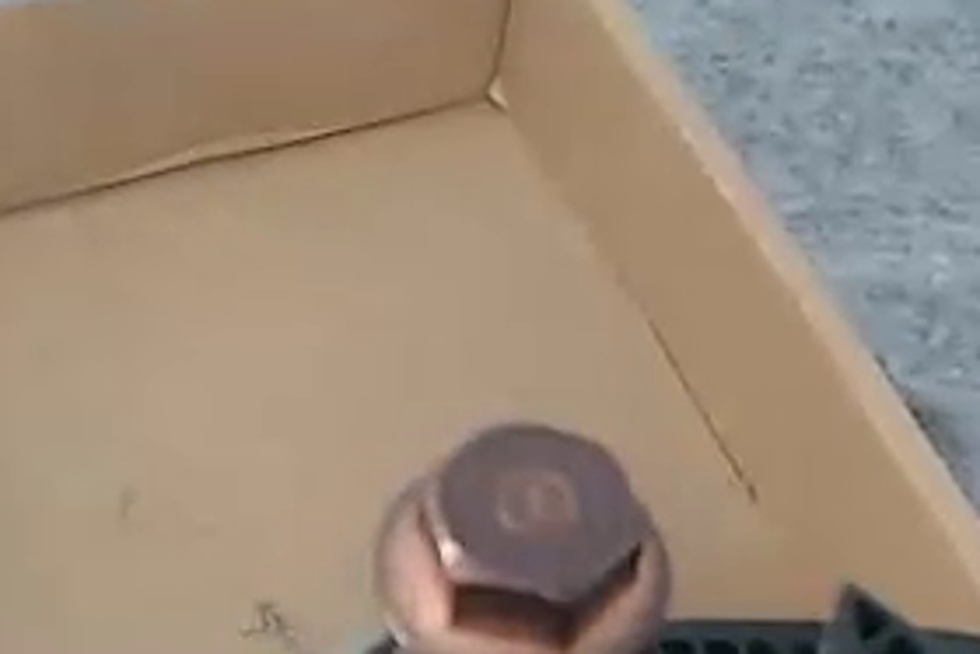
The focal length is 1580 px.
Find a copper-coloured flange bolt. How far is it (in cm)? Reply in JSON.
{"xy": [516, 564], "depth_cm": 10.5}
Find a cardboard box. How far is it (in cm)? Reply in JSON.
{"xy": [26, 344], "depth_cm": 23.7}
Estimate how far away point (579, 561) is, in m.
0.10
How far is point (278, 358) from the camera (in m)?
0.24
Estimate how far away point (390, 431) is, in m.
0.23
